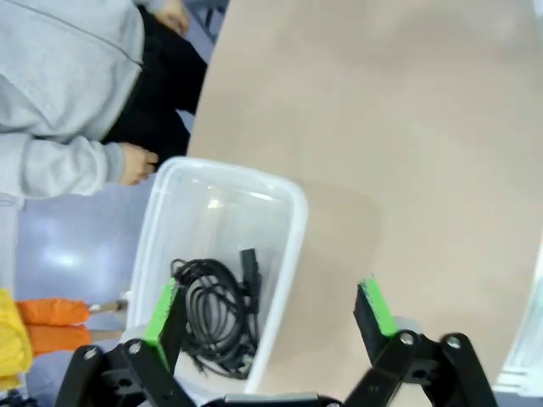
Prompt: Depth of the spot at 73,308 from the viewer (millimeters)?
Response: 1341 mm.

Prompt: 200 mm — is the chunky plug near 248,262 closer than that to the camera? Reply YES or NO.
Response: NO

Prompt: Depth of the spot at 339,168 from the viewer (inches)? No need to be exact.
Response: It's roughly 17 in from the lens.

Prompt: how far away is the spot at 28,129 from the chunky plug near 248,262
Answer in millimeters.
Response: About 453 mm.

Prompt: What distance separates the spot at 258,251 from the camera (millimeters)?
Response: It's about 458 mm away.

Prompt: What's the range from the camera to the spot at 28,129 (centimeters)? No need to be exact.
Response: 41 cm from the camera.

